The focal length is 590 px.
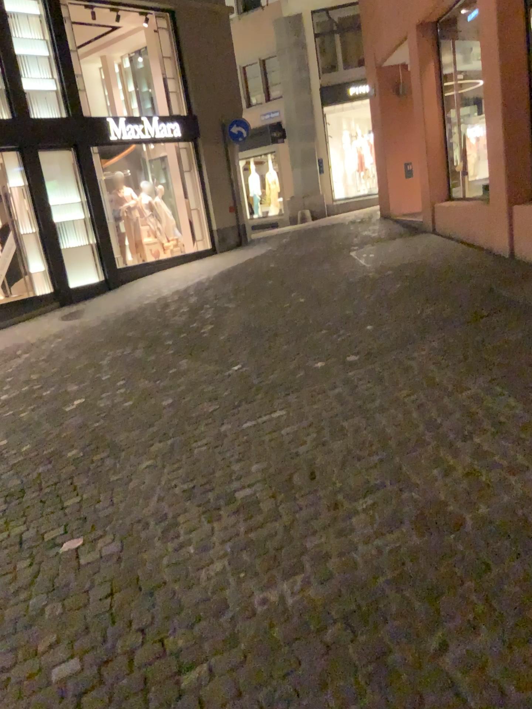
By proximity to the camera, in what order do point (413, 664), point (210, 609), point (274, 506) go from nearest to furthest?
point (413, 664) < point (210, 609) < point (274, 506)

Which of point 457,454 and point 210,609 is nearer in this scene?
point 210,609

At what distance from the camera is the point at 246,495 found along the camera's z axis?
2.91 m

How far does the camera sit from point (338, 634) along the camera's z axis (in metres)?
1.87

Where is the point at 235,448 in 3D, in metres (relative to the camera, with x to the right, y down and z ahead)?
(-0.17, 0.61, 3.50)

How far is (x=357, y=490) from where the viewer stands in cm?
270

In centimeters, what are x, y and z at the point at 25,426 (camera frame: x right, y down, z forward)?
(-202, 67, 498)

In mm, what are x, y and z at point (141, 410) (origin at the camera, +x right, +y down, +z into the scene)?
(-976, 500, 4668)

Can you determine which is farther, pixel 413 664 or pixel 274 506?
pixel 274 506

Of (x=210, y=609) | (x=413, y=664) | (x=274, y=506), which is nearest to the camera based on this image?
(x=413, y=664)

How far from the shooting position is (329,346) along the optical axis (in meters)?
4.90

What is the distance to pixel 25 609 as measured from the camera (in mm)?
2404

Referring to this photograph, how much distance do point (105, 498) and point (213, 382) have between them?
1.74m

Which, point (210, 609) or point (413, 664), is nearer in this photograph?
point (413, 664)

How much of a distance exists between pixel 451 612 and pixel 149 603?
1.11m

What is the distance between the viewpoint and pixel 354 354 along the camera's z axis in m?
4.55

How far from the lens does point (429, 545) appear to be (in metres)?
2.19

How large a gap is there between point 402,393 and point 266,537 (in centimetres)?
152

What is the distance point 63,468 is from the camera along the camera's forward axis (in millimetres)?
3863

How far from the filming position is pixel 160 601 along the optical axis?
225 cm

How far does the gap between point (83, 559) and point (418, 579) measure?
152cm

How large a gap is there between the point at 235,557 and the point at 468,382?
1.89 meters

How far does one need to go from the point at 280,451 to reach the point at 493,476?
1193mm
